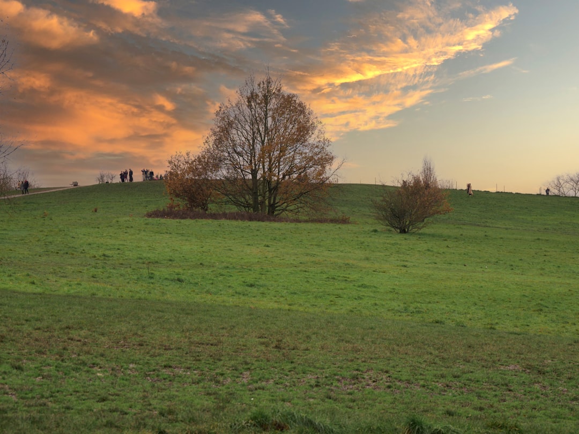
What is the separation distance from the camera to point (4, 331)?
40.0 ft

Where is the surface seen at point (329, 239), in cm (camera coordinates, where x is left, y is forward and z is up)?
(-336, 4194, -192)

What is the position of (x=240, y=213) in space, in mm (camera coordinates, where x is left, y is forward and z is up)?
(5287, 53656, 376)

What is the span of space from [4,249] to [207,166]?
29272 mm

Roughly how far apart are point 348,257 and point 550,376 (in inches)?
928

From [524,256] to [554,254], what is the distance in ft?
12.5

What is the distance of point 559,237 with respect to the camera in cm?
5328

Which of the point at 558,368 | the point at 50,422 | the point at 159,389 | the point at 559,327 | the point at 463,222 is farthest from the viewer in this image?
the point at 463,222

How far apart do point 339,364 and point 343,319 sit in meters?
5.84

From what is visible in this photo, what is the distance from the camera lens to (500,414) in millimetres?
8578

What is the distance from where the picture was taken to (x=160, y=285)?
74.6 feet

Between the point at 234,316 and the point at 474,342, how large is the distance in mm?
7498

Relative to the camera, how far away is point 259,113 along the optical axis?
5569 cm

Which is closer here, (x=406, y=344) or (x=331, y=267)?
(x=406, y=344)

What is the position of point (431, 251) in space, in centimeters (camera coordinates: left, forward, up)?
(-1115, 3916, -272)

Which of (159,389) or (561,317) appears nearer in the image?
(159,389)

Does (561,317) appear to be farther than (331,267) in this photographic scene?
No

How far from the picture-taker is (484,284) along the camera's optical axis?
87.5 feet

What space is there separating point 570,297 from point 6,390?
2416 cm

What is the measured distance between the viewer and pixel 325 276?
2711cm

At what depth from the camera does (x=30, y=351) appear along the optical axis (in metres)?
10.8

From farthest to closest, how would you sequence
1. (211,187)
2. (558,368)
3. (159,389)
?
(211,187) → (558,368) → (159,389)

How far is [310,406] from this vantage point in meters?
8.38
